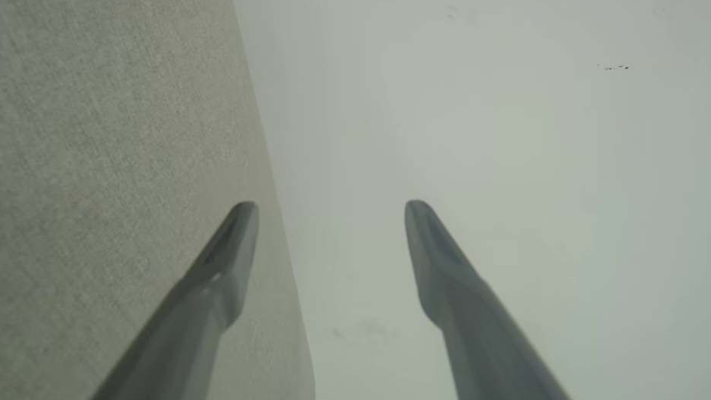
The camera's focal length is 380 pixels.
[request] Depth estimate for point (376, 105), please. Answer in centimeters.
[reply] 62.6
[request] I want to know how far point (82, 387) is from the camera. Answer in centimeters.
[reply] 15.4
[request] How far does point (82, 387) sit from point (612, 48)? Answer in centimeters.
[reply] 70.7
